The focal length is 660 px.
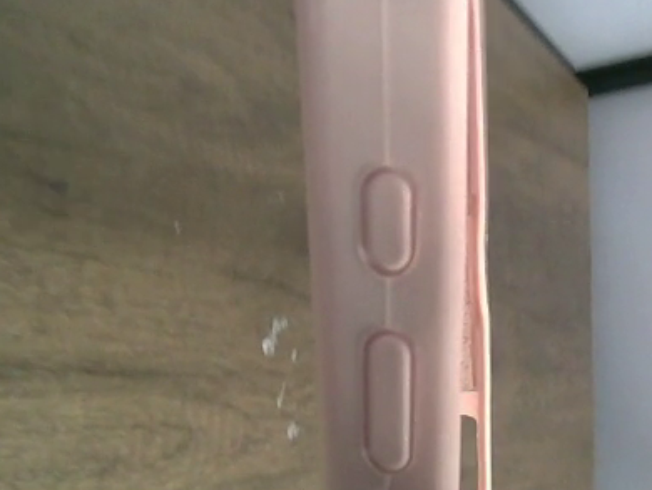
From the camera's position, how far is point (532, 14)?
66.0 centimetres

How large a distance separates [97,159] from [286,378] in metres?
0.130

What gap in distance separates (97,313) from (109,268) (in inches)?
0.67

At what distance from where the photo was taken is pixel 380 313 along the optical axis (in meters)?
0.051

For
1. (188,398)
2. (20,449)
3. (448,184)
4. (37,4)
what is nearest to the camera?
(448,184)

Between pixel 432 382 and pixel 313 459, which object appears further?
pixel 313 459

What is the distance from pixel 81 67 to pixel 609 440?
0.681 meters

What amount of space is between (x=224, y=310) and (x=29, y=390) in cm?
8.8

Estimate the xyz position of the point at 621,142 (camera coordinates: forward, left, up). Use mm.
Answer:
(755, -346, 120)

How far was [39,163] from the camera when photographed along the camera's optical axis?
0.227 m

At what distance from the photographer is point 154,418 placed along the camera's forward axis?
25.0cm

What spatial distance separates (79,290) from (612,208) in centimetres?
66.7

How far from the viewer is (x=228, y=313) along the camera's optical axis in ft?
0.934

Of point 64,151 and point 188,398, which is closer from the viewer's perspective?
point 64,151

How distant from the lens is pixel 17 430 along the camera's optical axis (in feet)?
0.691

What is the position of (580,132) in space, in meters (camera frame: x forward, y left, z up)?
(0.699, -0.275, 0.120)

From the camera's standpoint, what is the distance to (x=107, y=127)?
0.816 ft

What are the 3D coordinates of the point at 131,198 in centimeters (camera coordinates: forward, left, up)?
(25.4, 7.2, 1.7)

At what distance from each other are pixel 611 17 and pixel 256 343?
0.557m

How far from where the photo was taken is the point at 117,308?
0.244m

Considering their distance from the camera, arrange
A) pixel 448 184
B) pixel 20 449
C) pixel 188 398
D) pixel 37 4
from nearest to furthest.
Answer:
1. pixel 448 184
2. pixel 20 449
3. pixel 37 4
4. pixel 188 398

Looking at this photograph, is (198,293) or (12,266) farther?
(198,293)

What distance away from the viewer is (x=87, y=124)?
0.797 ft
